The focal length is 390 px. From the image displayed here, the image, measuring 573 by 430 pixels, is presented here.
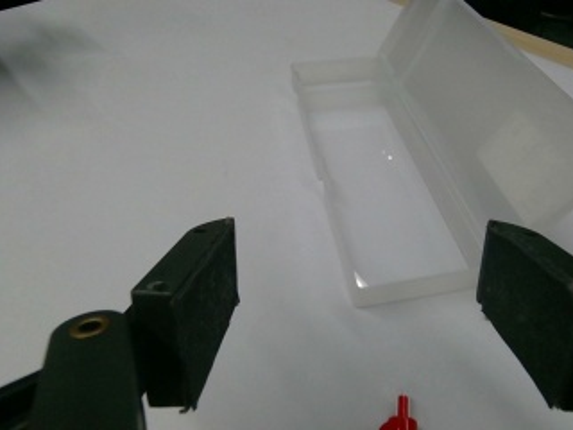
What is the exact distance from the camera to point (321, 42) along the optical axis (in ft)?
1.255

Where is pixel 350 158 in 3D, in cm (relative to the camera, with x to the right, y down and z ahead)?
(4.5, -3.9, 26.7)

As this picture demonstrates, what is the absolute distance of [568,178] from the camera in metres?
0.162

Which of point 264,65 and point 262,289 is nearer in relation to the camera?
point 262,289

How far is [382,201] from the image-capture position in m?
0.239

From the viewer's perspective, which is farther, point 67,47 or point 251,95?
point 67,47

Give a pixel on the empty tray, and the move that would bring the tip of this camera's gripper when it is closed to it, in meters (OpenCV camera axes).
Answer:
(384,189), offset (0.044, -0.023, 0.135)

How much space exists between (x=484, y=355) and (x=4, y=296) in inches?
9.41

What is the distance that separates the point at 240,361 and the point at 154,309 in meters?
0.122

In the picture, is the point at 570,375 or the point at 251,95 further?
the point at 251,95

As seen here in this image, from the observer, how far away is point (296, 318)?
0.192 metres

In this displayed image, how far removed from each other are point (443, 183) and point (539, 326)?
0.600 feet

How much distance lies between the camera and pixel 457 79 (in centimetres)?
23.8

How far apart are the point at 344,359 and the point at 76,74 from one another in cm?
33.5

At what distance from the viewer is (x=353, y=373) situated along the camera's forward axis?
0.172m

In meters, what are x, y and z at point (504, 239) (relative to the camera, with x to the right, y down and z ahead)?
(0.049, 0.006, 0.084)

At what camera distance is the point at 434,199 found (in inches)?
9.37

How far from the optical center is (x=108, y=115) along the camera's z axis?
1.027 feet
